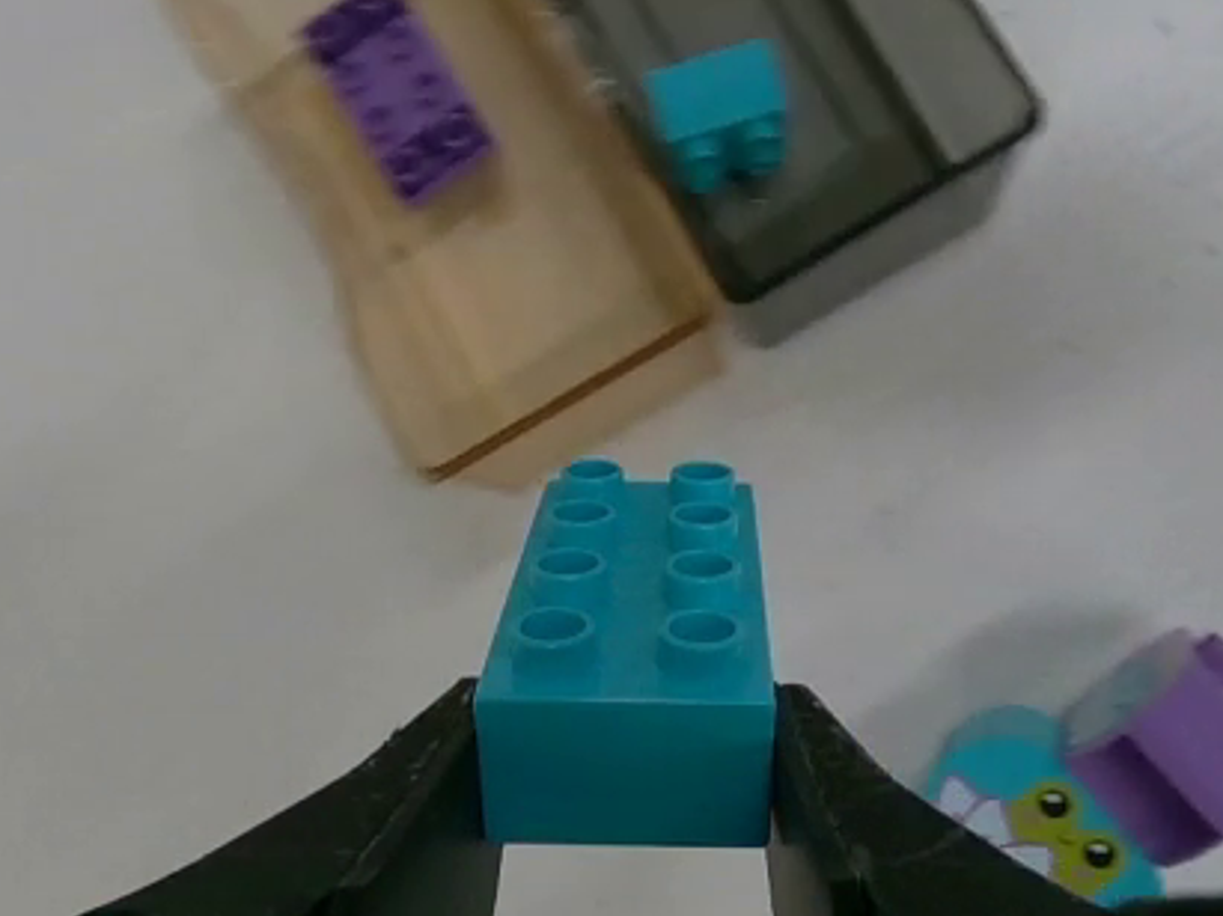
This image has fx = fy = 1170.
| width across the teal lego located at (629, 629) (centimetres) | 3.1 |
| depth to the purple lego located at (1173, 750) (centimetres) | 24.5 |
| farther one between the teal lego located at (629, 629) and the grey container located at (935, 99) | grey container |
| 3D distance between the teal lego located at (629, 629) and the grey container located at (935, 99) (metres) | 0.239 |
